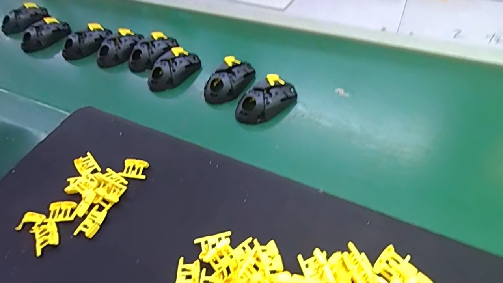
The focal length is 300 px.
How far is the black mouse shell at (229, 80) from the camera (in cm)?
56.5
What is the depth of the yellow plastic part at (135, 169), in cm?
44.2
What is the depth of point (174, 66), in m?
0.583
